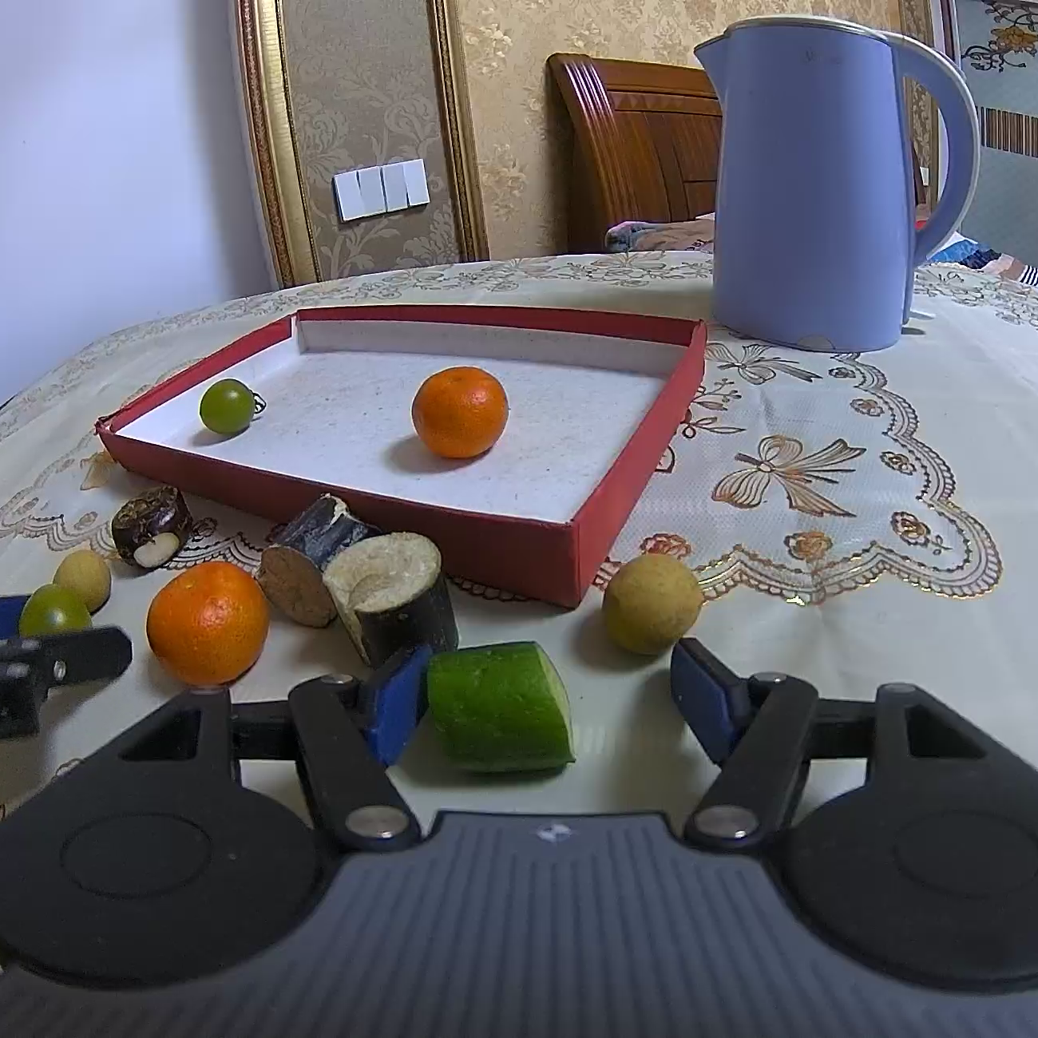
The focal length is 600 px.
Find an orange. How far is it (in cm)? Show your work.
Position in the image: (459, 412)
Opposite edges: (411, 413), (508, 413)
Size in pixels = 508 - 411 = 97 px
Real size ≈ 4.3 cm
Distance = focal length * real size / size in pixels = 600 * 4.3 / 97 = 26.6 cm
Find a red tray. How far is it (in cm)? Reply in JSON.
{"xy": [625, 480], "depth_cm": 20.9}
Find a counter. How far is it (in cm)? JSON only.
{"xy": [929, 496], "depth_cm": 21.7}
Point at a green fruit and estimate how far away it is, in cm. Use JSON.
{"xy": [227, 406], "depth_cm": 30.9}
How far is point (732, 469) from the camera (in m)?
0.248
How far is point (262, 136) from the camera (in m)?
0.760
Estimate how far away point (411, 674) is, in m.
0.124
